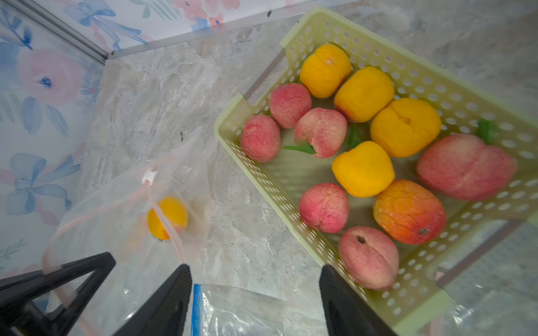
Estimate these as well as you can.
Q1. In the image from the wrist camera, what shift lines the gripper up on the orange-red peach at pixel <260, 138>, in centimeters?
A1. 0.3 centimetres to the right, 0.1 centimetres up

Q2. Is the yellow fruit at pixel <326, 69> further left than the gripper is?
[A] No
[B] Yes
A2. [A] No

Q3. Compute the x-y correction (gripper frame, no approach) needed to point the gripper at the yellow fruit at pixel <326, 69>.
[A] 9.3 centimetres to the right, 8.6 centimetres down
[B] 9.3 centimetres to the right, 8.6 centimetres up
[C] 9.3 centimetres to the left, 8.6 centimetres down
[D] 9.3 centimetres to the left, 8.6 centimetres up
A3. [B] 9.3 centimetres to the right, 8.6 centimetres up

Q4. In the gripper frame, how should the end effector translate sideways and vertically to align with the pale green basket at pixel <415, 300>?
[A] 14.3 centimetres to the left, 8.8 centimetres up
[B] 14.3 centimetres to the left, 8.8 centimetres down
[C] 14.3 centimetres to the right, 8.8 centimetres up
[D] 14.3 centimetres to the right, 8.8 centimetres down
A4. [D] 14.3 centimetres to the right, 8.8 centimetres down

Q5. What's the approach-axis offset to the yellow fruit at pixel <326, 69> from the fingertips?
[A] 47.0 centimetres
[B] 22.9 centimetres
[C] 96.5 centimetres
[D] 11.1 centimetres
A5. [B] 22.9 centimetres

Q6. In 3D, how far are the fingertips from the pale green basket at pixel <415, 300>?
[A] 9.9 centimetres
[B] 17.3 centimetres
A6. [B] 17.3 centimetres

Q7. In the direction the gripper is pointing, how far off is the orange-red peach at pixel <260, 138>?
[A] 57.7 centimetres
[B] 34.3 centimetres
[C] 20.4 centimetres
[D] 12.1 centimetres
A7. [C] 20.4 centimetres

